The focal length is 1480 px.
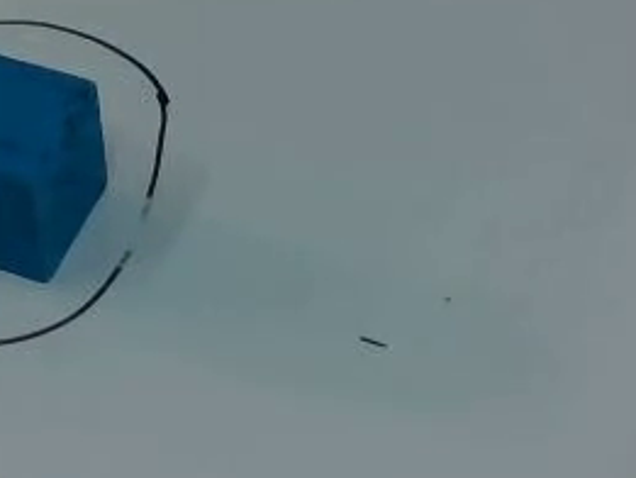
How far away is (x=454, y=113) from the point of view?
535 mm

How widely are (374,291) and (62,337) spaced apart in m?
0.101

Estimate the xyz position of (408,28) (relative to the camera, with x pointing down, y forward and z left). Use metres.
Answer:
(-0.079, 0.566, -0.033)

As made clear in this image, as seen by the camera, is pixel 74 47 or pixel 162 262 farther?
pixel 74 47

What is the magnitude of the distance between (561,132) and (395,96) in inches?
2.31

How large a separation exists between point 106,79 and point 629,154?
0.187 meters

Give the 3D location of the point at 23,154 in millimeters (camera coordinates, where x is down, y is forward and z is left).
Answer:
(-26, 445, 89)

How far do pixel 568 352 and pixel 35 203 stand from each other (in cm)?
17.0

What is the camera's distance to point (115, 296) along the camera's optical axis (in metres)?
0.474

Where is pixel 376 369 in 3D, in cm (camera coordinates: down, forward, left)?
(4.0, 45.8, -1.8)

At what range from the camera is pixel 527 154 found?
1.714ft

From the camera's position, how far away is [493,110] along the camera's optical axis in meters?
0.537

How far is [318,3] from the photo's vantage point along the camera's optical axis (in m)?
0.575

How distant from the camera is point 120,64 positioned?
0.549 metres

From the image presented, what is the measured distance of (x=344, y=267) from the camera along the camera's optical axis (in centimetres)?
48.6

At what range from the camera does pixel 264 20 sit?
1.863ft

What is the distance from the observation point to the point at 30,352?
18.04 inches

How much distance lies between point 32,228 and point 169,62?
0.391 feet

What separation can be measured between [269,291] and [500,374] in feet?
0.253
